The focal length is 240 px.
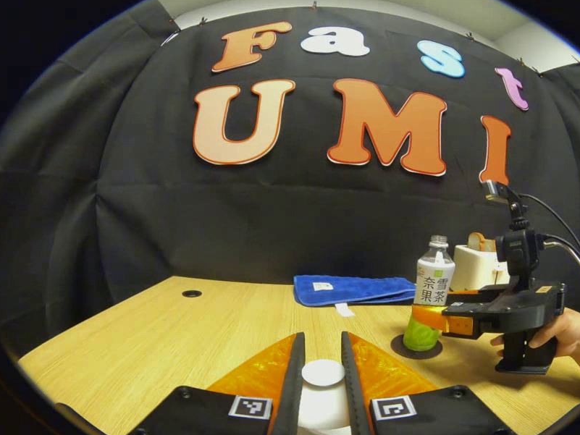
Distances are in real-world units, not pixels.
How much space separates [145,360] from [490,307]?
486 millimetres

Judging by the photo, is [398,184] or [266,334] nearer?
[266,334]

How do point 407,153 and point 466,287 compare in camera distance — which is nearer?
point 466,287

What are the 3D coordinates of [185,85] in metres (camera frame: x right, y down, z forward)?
(-0.399, -0.552, 0.651)

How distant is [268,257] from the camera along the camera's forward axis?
69.6 cm

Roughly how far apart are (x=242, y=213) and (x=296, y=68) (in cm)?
57.8

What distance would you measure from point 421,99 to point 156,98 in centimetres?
89.7

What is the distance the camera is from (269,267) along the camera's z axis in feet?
2.297

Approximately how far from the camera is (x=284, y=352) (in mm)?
110

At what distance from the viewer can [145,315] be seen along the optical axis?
0.401 meters

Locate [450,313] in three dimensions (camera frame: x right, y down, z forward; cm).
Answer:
(19.7, 13.2, 21.3)

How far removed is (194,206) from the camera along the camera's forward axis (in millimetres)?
701

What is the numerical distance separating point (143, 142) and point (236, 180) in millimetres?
383

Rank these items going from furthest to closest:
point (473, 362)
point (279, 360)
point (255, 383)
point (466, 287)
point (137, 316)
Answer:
point (466, 287)
point (137, 316)
point (473, 362)
point (279, 360)
point (255, 383)

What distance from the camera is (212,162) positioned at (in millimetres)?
687

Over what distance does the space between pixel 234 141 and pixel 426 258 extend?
24.83 inches

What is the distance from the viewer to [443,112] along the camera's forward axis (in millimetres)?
563

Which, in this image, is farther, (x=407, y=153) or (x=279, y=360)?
(x=407, y=153)

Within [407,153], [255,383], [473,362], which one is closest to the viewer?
[255,383]

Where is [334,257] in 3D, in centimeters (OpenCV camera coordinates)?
(13.0, 13.4, 66.7)

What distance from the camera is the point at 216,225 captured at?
703 millimetres

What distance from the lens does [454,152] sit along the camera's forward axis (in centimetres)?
57.1

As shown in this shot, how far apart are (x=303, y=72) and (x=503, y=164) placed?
2.573 ft
